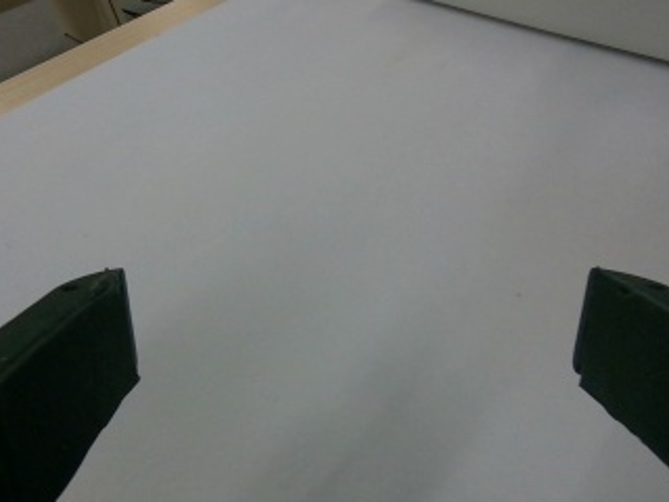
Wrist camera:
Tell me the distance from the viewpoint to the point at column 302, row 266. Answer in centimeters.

approximately 22.2 centimeters

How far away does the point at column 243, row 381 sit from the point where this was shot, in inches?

approximately 7.3 inches

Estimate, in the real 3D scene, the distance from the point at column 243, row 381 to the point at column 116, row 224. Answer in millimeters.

approximately 121 millimeters

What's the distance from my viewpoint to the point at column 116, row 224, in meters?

approximately 0.243 meters

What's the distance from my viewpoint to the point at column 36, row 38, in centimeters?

approximately 180.4 centimeters

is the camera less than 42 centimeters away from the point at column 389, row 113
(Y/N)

Y

